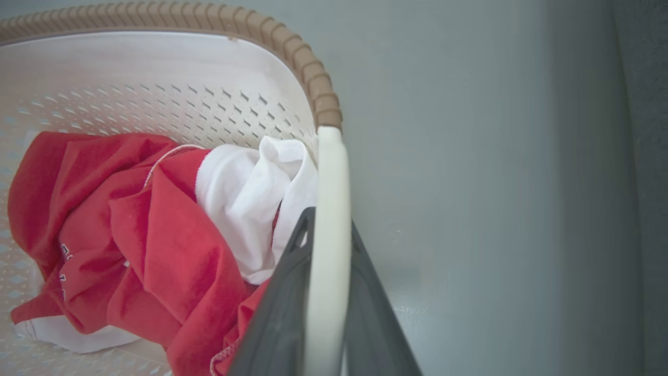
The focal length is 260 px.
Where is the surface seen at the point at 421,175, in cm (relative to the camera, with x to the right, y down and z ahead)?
(6.7, -2.4, 20.0)

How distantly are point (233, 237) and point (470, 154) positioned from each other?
18.2cm

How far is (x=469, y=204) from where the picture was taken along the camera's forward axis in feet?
0.633

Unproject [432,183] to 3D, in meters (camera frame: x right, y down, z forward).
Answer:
(0.075, -0.018, 0.198)

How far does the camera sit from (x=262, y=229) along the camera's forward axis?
0.160m

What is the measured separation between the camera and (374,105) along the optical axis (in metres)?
0.206

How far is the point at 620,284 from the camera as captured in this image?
0.165 m

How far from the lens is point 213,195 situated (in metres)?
0.150

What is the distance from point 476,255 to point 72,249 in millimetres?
279

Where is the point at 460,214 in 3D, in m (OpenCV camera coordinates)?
(0.094, 0.006, 0.193)

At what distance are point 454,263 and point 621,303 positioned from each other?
0.113m

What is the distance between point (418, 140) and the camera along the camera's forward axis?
0.203 metres

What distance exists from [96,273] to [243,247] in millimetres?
103

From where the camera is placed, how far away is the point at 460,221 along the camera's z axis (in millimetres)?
192

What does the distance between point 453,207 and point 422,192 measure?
0.083 ft

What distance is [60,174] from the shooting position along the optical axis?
0.162 metres

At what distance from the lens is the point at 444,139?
0.659ft
